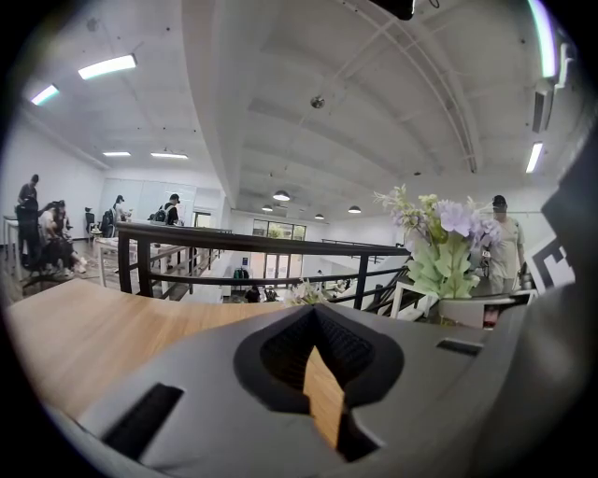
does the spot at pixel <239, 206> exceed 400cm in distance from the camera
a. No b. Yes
b.

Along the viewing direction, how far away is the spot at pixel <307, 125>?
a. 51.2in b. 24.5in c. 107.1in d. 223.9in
c.

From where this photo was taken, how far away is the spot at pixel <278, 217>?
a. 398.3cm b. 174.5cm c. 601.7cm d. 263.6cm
c.

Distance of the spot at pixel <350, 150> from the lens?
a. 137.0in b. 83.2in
a.

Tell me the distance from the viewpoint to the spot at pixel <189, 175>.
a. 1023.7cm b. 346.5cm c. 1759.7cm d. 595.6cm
b.

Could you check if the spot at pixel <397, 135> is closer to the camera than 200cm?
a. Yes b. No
b.

